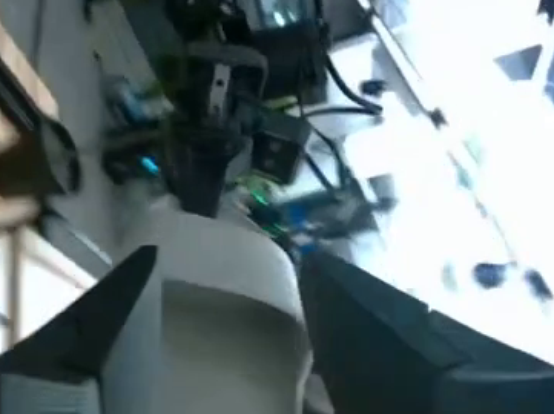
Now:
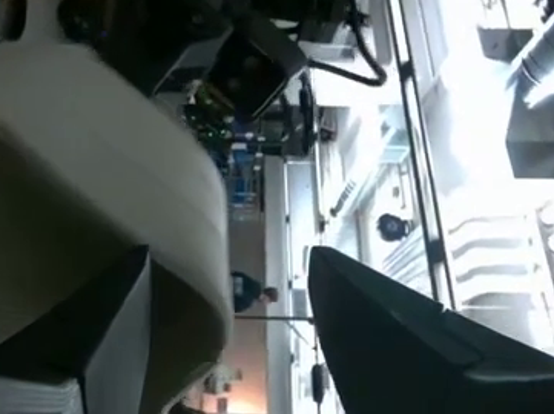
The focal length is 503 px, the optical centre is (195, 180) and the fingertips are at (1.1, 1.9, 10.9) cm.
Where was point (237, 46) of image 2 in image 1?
[260, 140]
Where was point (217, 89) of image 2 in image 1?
[258, 170]
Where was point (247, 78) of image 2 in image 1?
[277, 157]
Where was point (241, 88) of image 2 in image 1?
[275, 163]
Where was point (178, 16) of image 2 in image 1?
[216, 147]
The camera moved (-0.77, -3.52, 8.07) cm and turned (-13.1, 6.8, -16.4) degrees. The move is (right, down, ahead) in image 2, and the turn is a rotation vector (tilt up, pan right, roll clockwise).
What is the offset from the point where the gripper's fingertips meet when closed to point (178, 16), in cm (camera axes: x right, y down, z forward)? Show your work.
In image 1: (216, 147)
Lens distortion: too large to triangulate
Depth ~ 24.0 cm
Right of the camera = (x - centre x) * depth / focal length = (178 - 195) * 24.0 / 503 = -0.8 cm
Down from the camera = (y - centre y) * depth / focal length = (16 - 180) * 24.0 / 503 = -7.8 cm
From the fingertips = (right, down, depth) - fingertips = (-0.8, -7.8, 24.0) - (1.1, 1.9, 10.9) = (-1.9, -9.7, 13.1) cm
Would the fingertips close on that exact spot? no
